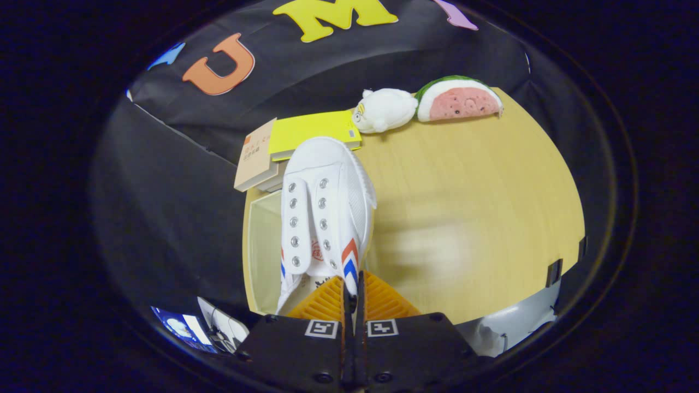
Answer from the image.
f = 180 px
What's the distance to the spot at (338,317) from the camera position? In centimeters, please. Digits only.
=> 8.0
